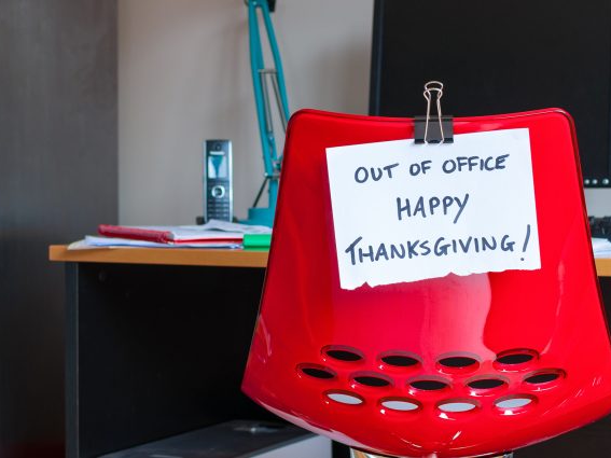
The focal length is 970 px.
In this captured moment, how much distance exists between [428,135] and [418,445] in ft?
1.01

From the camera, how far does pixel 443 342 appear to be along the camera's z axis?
94 cm

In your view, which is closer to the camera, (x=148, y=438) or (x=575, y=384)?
(x=575, y=384)

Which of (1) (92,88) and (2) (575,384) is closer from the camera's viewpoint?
(2) (575,384)

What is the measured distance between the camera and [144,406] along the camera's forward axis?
1.62 m

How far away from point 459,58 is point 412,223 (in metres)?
0.81

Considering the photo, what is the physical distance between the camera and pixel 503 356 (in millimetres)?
956

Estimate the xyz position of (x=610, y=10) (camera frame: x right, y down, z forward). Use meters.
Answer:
(0.50, -0.36, 1.61)

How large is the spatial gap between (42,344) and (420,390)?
110 centimetres

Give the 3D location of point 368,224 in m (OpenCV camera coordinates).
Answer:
(0.06, 0.00, 0.94)

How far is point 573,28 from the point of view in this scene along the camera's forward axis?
1630 millimetres

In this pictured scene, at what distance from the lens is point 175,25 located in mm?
2118

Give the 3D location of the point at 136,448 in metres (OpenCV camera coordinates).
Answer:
(-0.28, 0.36, 1.58)

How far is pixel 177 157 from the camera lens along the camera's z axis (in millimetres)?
2109

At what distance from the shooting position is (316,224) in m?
0.97

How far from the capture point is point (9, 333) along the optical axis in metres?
1.77

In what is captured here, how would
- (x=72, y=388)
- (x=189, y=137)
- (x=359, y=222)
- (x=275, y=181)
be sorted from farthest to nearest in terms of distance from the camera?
(x=189, y=137) > (x=275, y=181) > (x=72, y=388) > (x=359, y=222)

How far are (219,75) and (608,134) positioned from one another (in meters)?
0.84

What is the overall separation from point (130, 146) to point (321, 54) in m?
0.48

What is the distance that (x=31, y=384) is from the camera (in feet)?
6.00

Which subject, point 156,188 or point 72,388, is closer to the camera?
point 72,388

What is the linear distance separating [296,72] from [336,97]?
0.34 ft

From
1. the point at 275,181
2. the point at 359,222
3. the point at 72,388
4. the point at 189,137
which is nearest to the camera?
the point at 359,222
